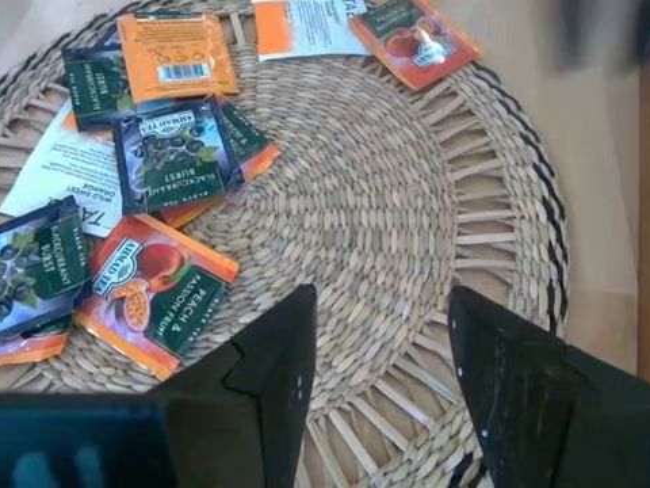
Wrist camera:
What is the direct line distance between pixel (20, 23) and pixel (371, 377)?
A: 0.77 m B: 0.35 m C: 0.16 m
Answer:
B
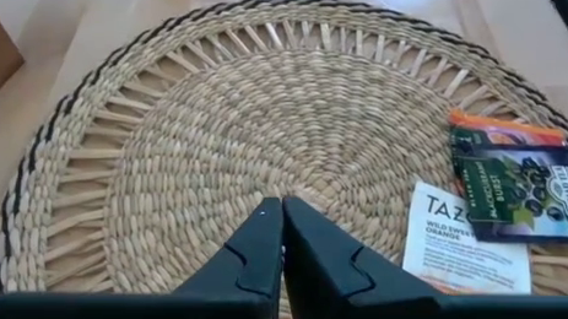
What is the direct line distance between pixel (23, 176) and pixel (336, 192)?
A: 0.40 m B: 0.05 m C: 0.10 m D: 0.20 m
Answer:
D
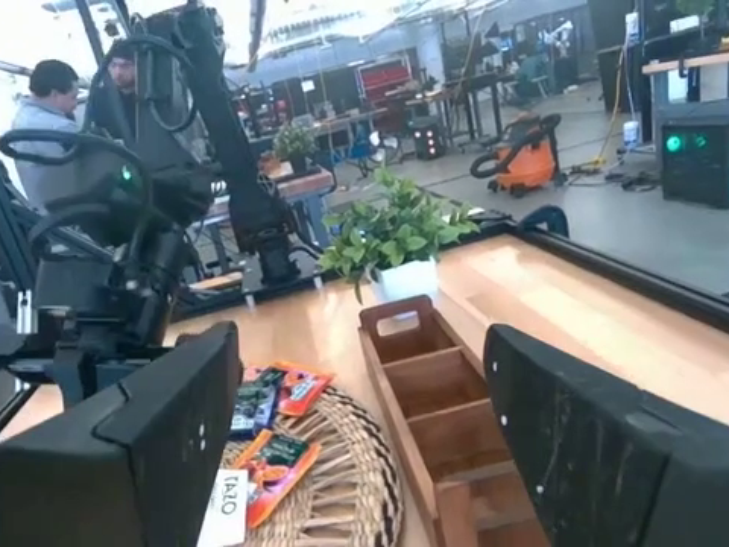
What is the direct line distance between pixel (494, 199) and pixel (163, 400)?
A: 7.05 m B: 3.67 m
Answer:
B
